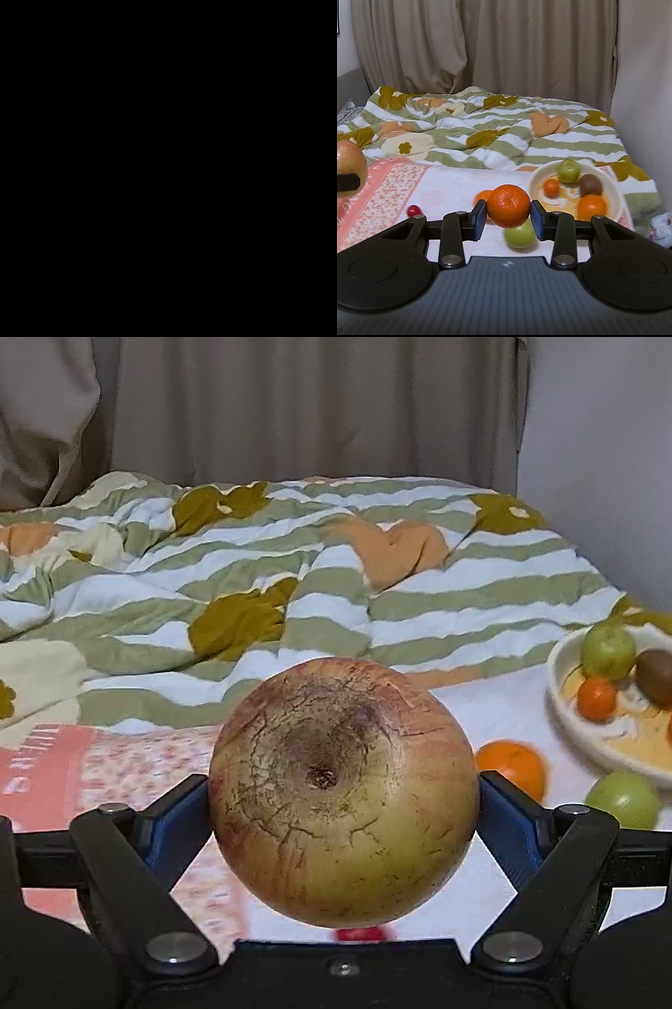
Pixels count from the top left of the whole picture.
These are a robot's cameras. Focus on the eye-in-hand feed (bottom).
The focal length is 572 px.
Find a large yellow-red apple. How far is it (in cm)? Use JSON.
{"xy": [344, 794], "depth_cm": 12.2}
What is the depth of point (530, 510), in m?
1.289
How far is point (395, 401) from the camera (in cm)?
142.1
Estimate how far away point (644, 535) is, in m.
1.073
